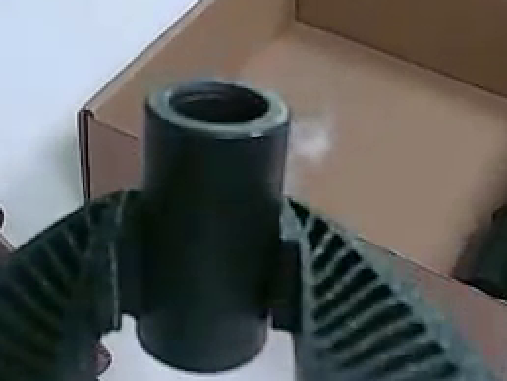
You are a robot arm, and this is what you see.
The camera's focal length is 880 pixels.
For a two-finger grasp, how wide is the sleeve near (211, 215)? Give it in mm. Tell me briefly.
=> The sleeve near (211, 215) is roughly 20 millimetres across.
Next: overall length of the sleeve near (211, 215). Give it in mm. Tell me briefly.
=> Physically, the sleeve near (211, 215) is about 43 millimetres in length.
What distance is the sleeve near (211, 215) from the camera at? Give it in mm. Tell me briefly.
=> Relative to the camera, the sleeve near (211, 215) sits at a depth of 119 millimetres.
